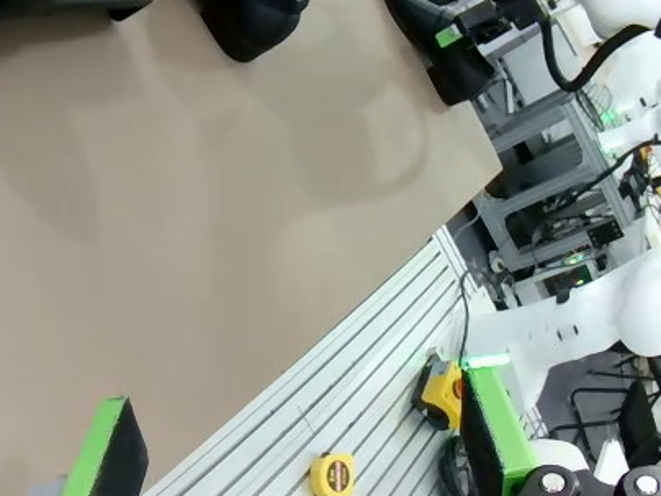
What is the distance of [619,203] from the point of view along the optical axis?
95.07 inches

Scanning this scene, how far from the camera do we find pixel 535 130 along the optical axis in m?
2.511

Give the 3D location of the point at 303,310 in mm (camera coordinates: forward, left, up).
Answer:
(587, 26, -62)

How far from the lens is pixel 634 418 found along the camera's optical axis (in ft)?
7.527

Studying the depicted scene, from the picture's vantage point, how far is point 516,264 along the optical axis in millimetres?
2767

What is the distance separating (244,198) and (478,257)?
7.664 ft

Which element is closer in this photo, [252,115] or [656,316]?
[252,115]

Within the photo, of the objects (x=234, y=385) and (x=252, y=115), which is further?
(x=252, y=115)

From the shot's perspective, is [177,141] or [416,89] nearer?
[177,141]

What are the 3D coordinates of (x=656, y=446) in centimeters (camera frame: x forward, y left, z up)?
(233.7, -149.4, -90.4)

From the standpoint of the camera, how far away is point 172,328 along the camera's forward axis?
0.472 metres

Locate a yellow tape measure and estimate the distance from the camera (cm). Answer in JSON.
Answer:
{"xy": [334, 475], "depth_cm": 70.6}

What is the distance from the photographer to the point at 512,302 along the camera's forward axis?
2.896 metres

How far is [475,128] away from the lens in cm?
104.6

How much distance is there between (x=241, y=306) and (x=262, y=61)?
304 mm

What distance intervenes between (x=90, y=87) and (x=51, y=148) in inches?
3.03

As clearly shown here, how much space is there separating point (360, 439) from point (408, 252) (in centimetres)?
26.2

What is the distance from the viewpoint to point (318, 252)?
0.631 m
